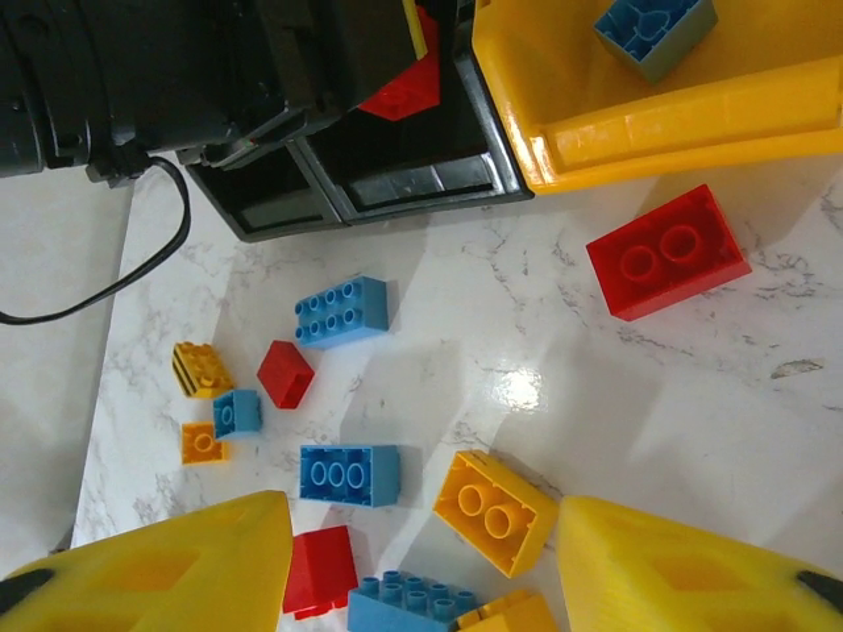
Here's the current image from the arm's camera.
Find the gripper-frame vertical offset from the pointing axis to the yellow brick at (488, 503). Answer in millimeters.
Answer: The up/down offset of the yellow brick at (488, 503) from the tool axis, in the gripper's own frame, is 96 millimeters down.
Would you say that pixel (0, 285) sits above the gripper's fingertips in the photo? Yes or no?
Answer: Yes.
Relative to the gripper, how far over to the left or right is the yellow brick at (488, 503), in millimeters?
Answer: 28 millimeters to the right to line up with the yellow brick at (488, 503).
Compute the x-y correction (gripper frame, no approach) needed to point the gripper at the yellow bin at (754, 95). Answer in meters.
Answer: To line the gripper up with the yellow bin at (754, 95) in its own frame, it should move 0.101 meters to the right and 0.069 meters up.
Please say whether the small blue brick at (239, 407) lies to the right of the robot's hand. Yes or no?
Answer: No
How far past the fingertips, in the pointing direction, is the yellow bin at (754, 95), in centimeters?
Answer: That'd be 10.5 centimeters.
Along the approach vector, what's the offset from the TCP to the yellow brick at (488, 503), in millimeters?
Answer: Estimated 103 millimeters.
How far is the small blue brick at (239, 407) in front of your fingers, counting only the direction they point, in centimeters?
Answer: 24.3 centimeters or so.
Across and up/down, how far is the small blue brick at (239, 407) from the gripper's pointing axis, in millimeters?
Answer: The in-plane displacement from the gripper axis to the small blue brick at (239, 407) amounts to 135 millimeters to the left and 142 millimeters down.
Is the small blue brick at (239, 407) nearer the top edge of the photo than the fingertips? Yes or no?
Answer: Yes.
